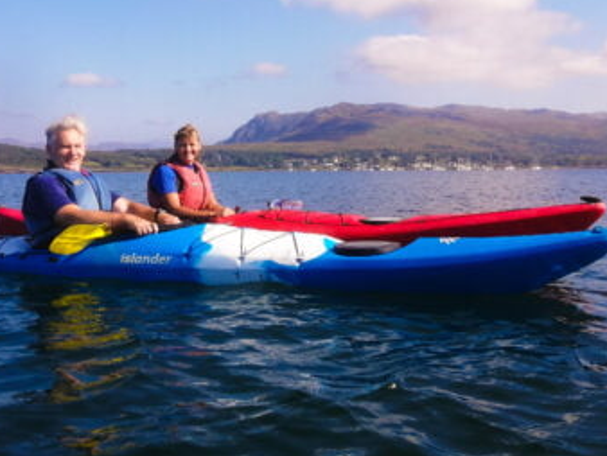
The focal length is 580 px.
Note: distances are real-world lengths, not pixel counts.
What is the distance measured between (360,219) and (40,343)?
608 centimetres

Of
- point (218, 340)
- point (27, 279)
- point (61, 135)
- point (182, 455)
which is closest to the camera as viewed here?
point (182, 455)

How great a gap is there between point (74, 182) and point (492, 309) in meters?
6.16

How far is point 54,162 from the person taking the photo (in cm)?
837

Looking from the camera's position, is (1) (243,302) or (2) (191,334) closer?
(2) (191,334)

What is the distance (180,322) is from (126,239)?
2.51 m

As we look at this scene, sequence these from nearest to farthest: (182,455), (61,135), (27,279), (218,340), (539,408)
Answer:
(182,455)
(539,408)
(218,340)
(61,135)
(27,279)

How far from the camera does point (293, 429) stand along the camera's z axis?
437 cm

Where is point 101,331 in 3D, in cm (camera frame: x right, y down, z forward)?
(-234, 119, 661)

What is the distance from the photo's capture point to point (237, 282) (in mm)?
8963

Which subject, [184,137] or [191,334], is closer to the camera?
[191,334]

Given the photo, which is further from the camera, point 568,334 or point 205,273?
point 205,273

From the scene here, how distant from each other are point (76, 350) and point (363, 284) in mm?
4230

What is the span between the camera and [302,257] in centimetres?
884

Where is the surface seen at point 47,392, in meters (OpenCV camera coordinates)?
(-2.13, 1.36, 4.76)

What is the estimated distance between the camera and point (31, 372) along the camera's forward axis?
17.1ft

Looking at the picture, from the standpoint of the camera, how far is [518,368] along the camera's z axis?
593cm

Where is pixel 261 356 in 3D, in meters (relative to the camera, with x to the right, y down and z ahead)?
(-0.45, 1.26, 5.95)

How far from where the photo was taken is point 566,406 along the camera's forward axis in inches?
200

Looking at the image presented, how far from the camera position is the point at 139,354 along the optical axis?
228 inches

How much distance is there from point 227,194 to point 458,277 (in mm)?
45378

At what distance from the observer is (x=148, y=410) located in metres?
4.53

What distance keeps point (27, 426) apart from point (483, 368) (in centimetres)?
403
